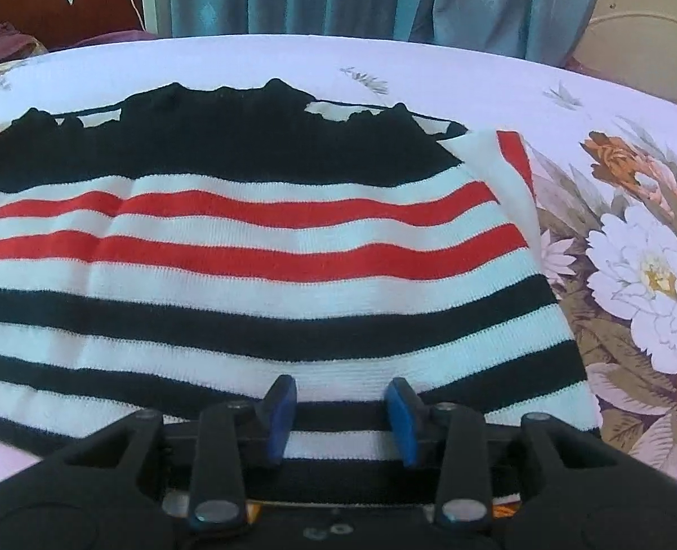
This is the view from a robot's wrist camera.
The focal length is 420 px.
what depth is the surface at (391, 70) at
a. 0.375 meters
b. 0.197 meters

a

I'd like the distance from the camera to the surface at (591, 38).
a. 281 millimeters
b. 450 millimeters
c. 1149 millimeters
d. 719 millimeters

c

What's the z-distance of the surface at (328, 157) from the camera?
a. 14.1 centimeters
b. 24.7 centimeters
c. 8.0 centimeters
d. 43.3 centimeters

b

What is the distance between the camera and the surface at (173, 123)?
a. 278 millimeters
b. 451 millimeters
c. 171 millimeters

a

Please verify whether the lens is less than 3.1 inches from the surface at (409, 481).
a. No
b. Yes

a

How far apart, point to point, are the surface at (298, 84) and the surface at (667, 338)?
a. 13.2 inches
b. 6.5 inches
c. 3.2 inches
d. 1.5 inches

a

